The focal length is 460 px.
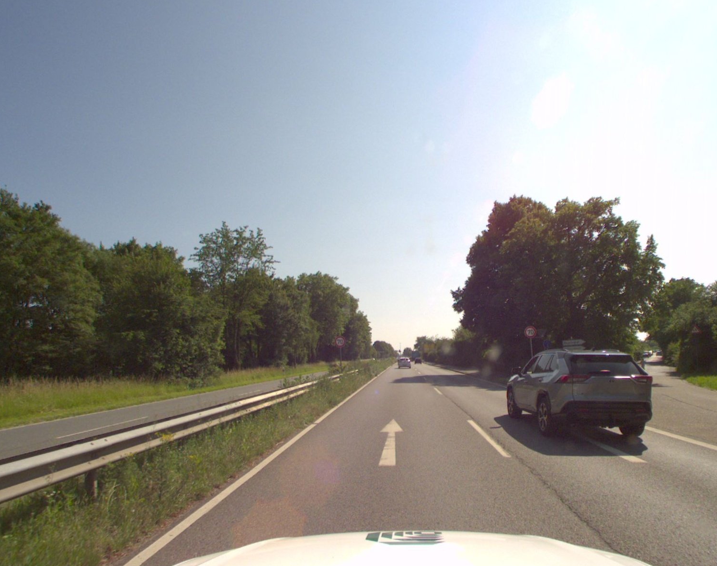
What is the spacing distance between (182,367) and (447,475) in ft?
94.0

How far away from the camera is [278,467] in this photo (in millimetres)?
6556

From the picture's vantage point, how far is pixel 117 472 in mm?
5307

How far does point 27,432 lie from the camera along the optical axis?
535 inches

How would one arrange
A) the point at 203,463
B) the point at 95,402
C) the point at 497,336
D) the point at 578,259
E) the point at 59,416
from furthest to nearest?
the point at 497,336 → the point at 578,259 → the point at 95,402 → the point at 59,416 → the point at 203,463

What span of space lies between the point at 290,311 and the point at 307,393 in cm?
4414

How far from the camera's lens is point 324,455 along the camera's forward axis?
7.21 meters

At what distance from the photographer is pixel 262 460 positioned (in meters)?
7.09

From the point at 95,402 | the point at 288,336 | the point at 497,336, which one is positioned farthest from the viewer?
the point at 288,336

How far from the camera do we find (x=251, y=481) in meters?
5.82

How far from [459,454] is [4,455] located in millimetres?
8946

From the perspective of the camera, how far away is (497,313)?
38465mm

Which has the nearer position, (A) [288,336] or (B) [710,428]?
(B) [710,428]

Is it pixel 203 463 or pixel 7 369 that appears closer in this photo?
pixel 203 463

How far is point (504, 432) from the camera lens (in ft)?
28.7

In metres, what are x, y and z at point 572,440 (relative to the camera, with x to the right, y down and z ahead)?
(3.60, 2.59, 7.23)

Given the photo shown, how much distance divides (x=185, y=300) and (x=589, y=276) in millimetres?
27364

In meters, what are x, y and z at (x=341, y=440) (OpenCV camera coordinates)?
(-0.31, 2.94, 8.48)

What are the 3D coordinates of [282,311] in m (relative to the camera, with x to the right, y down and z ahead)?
(-8.94, 3.59, 57.18)

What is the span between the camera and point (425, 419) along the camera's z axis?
10973 mm

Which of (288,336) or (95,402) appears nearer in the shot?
(95,402)

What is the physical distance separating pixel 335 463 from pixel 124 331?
1075 inches

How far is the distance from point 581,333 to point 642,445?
1007 inches
